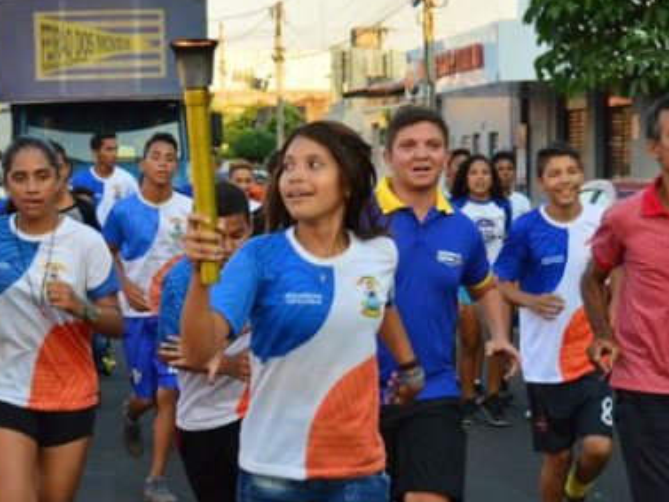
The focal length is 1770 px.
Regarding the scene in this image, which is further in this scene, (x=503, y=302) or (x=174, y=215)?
(x=174, y=215)

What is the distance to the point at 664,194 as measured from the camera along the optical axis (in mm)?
6316

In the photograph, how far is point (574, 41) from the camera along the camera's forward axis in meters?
17.4

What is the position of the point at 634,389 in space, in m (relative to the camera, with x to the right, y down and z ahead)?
(1.05, 0.48, 6.21)

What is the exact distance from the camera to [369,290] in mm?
5066

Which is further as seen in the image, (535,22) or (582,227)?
(535,22)

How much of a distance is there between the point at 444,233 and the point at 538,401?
1710mm

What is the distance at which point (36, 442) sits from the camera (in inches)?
252

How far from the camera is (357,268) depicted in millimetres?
5077

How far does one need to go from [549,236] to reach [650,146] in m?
1.73

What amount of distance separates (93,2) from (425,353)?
1498cm

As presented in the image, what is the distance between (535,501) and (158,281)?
243 centimetres

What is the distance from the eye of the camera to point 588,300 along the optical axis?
6.64 m

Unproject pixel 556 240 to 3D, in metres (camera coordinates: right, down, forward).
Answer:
(1.04, -0.05, 8.28)

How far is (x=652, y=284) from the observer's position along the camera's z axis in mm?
6207

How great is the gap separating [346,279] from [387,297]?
0.21 meters

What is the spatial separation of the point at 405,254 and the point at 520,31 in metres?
25.2

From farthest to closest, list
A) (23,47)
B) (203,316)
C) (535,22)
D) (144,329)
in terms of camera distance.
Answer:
(23,47), (535,22), (144,329), (203,316)

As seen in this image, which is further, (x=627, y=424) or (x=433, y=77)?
(x=433, y=77)

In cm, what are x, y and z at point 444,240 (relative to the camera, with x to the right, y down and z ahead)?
(41, -4, 653)

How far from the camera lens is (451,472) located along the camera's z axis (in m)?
6.12

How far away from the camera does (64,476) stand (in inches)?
253

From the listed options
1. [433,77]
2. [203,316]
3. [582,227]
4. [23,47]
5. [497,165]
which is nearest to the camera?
[203,316]
